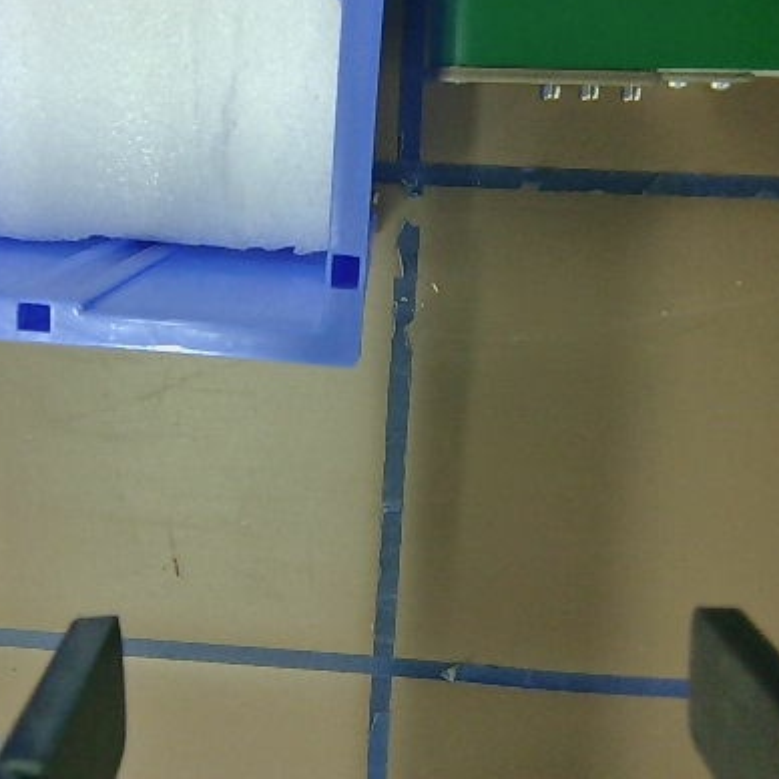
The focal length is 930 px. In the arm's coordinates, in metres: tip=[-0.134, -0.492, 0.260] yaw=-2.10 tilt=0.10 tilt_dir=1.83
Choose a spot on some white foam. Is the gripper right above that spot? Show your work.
White foam: at (141, 5)
Where the gripper would land: (396, 326)
Error right in the image ~ -0.104 m
Error up in the image ~ 0.137 m
Image right, in the arm's axes = (cos(yaw), sin(yaw)) = (cos(-2.10), sin(-2.10)) = (-0.505, -0.863)
Image up, in the arm's axes = (-sin(yaw), cos(yaw)) = (0.863, -0.505)
Move = error right * image right + error up * image up = -0.104 * (-0.505, -0.863) + 0.137 * (0.863, -0.505) = (0.171, 0.021) m
Goal = tip + move = (-0.134, -0.492) + (0.171, 0.021) = (0.037, -0.471) m
Distance to move = sqrt(0.171**2 + 0.021**2) = 0.172 m
Lined up (within 0.02 m)? 0.172 >= 0.02, so no
